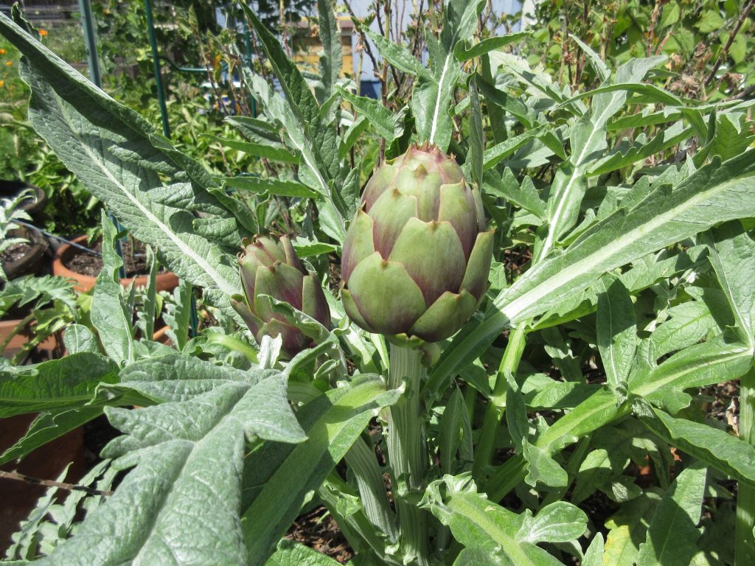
Relative to the camera, the plant stalk at x=498, y=400 sits at a depth of 23.2 inches.
The front-to-back separation from the purple artichoke at x=416, y=249 back to the serrated leaf at x=112, y=303 is 6.2 inches.
The distance from the camera to the silvery green leaf at x=587, y=151 is 24.9 inches.
The distance separating the serrated leaf at x=112, y=303 and the plant stalk at x=498, y=400 is roughly 11.6 inches.
Along the camera's viewing axis, point x=590, y=130 is 25.1 inches out.
